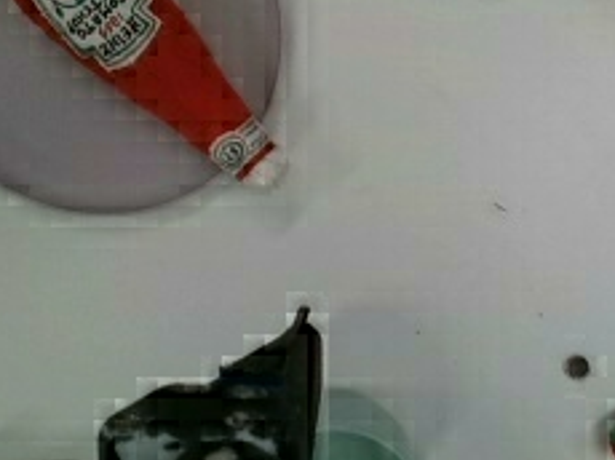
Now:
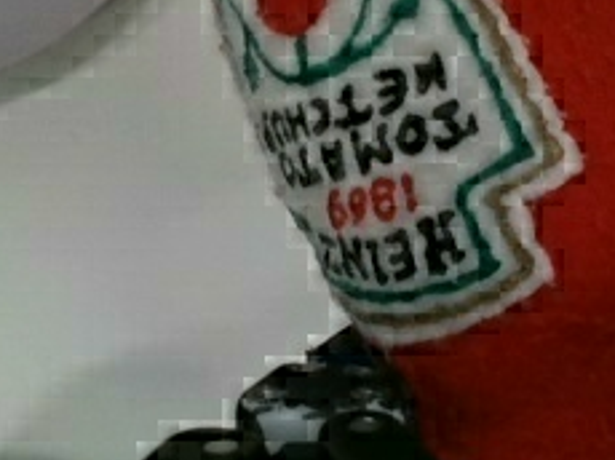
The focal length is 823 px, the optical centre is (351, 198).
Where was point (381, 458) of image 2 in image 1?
on the gripper
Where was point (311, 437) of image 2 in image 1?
on the gripper
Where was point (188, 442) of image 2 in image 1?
on the gripper
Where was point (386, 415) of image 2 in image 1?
on the gripper
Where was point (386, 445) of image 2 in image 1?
on the gripper
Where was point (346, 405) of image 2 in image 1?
on the gripper
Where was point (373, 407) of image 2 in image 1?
on the gripper
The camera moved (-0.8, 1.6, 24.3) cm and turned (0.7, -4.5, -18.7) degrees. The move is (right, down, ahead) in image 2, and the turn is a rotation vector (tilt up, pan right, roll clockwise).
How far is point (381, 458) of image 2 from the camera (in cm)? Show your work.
Same point in image 1: it moves with the camera, so can't triangulate
Depth ≈ 10.2 cm
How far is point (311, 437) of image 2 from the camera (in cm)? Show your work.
Same point in image 1: it moves with the camera, so can't triangulate
Depth ≈ 11.6 cm
